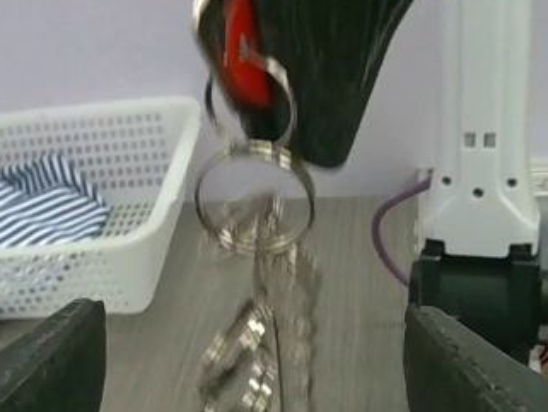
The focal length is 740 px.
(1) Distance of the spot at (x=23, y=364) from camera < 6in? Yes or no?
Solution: Yes.
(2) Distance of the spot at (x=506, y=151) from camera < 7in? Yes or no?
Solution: No.
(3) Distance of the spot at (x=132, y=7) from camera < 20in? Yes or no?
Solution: No.
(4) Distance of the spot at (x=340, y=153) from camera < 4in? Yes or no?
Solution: No.
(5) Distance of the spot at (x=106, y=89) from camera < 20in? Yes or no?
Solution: No.
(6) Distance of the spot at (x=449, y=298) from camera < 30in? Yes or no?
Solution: Yes.
